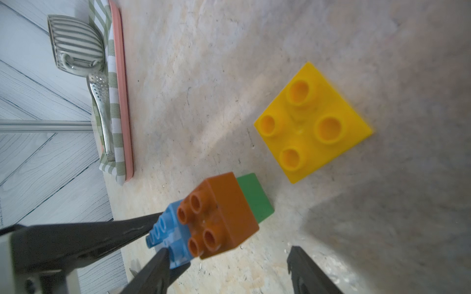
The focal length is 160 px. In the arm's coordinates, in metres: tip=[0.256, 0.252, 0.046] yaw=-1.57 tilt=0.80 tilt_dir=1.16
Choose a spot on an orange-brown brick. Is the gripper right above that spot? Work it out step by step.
Orange-brown brick: at (215, 211)
Where the gripper would land: (268, 223)
Gap right in the picture: about 0.004 m
Gap up in the picture: about 0.030 m
Picture right, in the arm's axes = (cos(yaw), sin(yaw)) = (cos(-1.57), sin(-1.57)) = (0.001, -1.000)
Picture up, in the arm's axes = (-sin(yaw), cos(yaw)) = (1.000, 0.001)
Move = gap right * picture right + gap up * picture up = 0.004 * (0.001, -1.000) + 0.030 * (1.000, 0.001) = (0.030, -0.004) m
New position = tip + move = (0.256, 0.252) + (0.030, -0.004) = (0.286, 0.248) m
Distance to move = sqrt(0.030^2 + (-0.004)^2) = 0.030 m
Lined up (within 0.02 m)? 0.030 >= 0.02, so no
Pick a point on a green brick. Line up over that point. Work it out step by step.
Green brick: at (262, 209)
Where the gripper would land: (268, 223)
Gap right in the picture: about 0.002 m
Gap up in the picture: about 0.015 m
Picture right, in the arm's axes = (cos(yaw), sin(yaw)) = (cos(-1.57), sin(-1.57)) = (0.001, -1.000)
Picture up, in the arm's axes = (-sin(yaw), cos(yaw)) = (1.000, 0.001)
Move = gap right * picture right + gap up * picture up = 0.002 * (0.001, -1.000) + 0.015 * (1.000, 0.001) = (0.015, -0.002) m
New position = tip + move = (0.256, 0.252) + (0.015, -0.002) = (0.271, 0.250) m
Distance to move = sqrt(0.015^2 + (-0.002)^2) = 0.015 m
Lined up before the move (within 0.02 m)? 0.015 < 0.02, so yes
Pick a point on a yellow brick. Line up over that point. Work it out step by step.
Yellow brick: at (309, 127)
Where the gripper would land: (268, 223)
Gap right in the picture: about 0.037 m
Gap up in the picture: about 0.066 m
Picture right, in the arm's axes = (cos(yaw), sin(yaw)) = (cos(-1.57), sin(-1.57)) = (0.001, -1.000)
Picture up, in the arm's axes = (-sin(yaw), cos(yaw)) = (1.000, 0.001)
Move = gap right * picture right + gap up * picture up = 0.037 * (0.001, -1.000) + 0.066 * (1.000, 0.001) = (0.066, -0.037) m
New position = tip + move = (0.256, 0.252) + (0.066, -0.037) = (0.322, 0.215) m
Distance to move = sqrt(0.066^2 + (-0.037)^2) = 0.076 m
Lined up before the move (within 0.02 m)? 0.076 >= 0.02, so no
